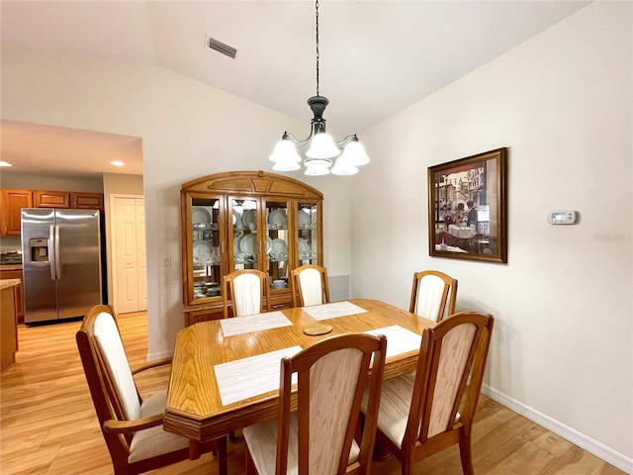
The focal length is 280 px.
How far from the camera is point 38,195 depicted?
430cm

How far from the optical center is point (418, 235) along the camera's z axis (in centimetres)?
288

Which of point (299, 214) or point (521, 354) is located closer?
point (521, 354)

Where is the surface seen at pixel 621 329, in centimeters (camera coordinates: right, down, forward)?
(171, 51, 157)

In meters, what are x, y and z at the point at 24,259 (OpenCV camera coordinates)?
(-4.15, 0.32, 3.96)

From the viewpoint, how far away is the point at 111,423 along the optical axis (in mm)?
1071

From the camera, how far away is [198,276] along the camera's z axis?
2.94 metres

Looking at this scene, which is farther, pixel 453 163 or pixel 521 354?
pixel 453 163

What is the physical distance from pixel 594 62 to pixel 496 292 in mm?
1568

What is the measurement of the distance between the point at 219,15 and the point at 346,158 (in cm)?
155

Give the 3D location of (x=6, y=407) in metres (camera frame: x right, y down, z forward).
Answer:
(-2.44, 1.34, 2.20)

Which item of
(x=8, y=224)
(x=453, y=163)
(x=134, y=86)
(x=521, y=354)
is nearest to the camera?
(x=521, y=354)

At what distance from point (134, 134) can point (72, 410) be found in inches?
99.3

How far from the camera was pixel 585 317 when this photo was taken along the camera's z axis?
1.70m

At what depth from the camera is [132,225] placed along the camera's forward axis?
467 cm

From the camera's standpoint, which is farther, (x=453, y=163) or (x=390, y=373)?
(x=453, y=163)

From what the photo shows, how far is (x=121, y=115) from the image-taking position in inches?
112

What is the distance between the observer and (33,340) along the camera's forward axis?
353 cm

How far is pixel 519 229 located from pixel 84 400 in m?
3.67

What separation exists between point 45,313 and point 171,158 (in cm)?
325

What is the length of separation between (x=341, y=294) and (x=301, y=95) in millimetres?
2605

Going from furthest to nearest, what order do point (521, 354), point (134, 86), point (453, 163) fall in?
1. point (134, 86)
2. point (453, 163)
3. point (521, 354)

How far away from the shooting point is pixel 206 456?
171 cm
